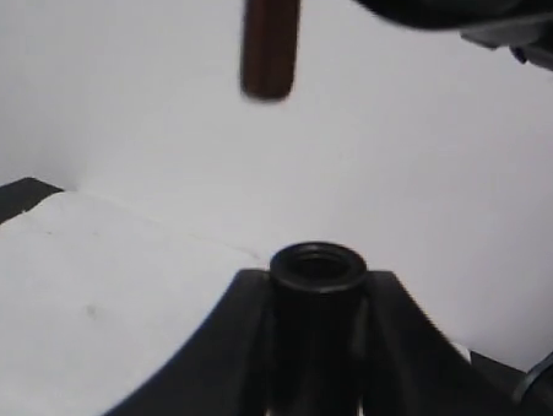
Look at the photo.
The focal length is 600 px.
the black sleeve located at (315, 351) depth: 4.2 in
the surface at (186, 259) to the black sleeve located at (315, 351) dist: 28.2 in
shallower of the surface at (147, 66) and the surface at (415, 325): the surface at (415, 325)
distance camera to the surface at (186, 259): 31.9 in
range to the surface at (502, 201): 27.6 in
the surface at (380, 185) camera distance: 29.0 in
